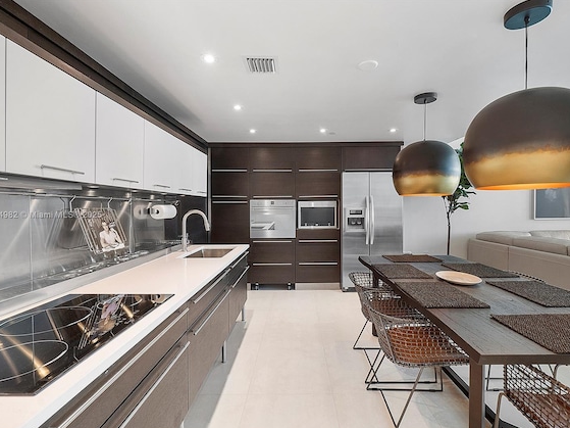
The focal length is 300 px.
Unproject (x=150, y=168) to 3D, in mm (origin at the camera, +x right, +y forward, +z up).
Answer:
(-1100, 2537, 376)

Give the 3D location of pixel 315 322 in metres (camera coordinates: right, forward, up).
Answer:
(0.38, 3.72, -1.34)

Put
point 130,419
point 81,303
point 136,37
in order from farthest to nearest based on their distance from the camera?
point 136,37
point 81,303
point 130,419

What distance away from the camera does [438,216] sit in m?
5.68

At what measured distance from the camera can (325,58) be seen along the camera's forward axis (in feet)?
7.24

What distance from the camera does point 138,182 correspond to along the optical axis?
7.55 feet

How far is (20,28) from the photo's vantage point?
5.32 ft

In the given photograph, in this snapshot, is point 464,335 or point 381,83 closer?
point 464,335

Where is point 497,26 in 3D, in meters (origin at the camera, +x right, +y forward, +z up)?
(1.28, 1.78, 1.13)

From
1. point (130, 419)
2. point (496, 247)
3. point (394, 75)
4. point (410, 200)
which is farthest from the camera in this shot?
point (410, 200)

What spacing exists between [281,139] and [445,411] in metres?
4.03

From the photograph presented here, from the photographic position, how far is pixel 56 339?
1.15 metres

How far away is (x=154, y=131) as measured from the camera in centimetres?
264

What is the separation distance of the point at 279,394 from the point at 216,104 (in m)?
2.77

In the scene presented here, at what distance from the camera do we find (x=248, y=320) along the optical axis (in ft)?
12.5

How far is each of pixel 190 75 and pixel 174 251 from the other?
183 centimetres

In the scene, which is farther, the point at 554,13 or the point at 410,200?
the point at 410,200

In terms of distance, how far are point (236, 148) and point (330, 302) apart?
2.97 meters

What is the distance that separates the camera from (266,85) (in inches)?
106

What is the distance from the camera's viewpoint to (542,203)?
546cm

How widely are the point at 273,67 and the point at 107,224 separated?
1771 mm

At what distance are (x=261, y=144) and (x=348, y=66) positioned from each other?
2981 millimetres

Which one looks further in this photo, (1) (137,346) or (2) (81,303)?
(2) (81,303)
